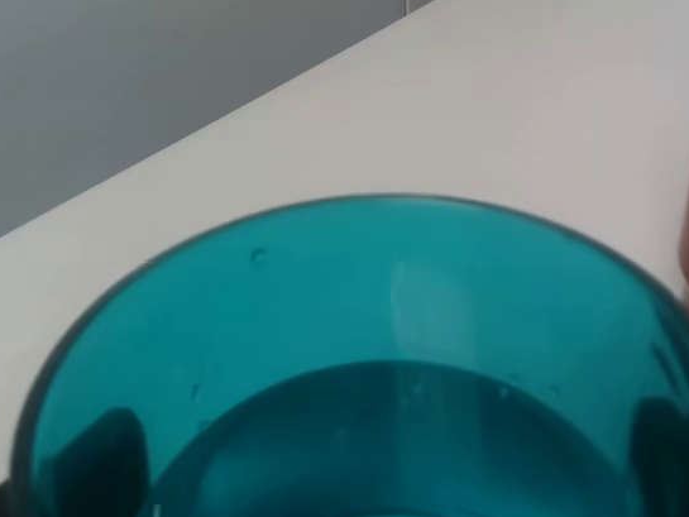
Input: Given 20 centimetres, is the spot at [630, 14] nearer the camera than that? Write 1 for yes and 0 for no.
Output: 0
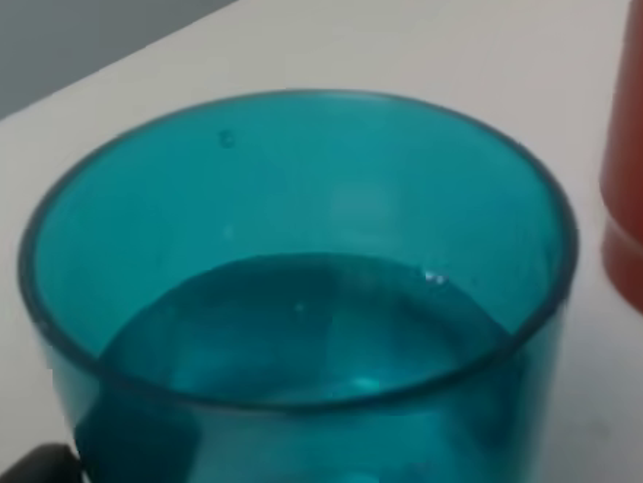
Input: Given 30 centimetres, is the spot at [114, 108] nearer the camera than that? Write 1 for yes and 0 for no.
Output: 0
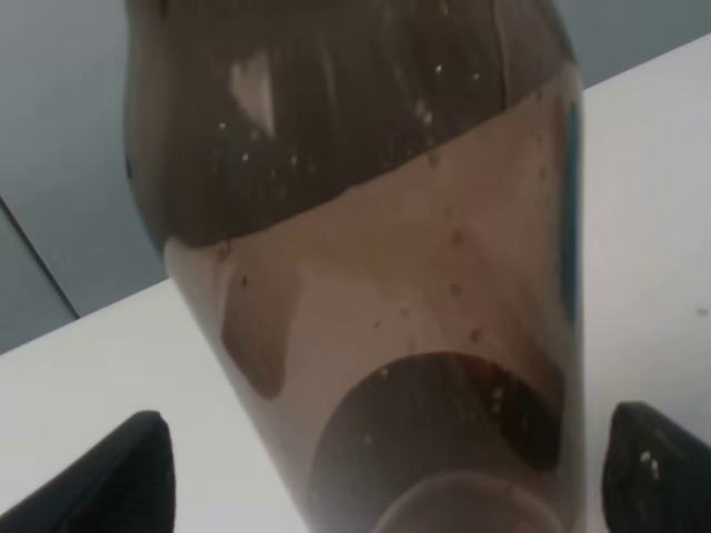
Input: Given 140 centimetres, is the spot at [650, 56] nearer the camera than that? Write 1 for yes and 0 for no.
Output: 1
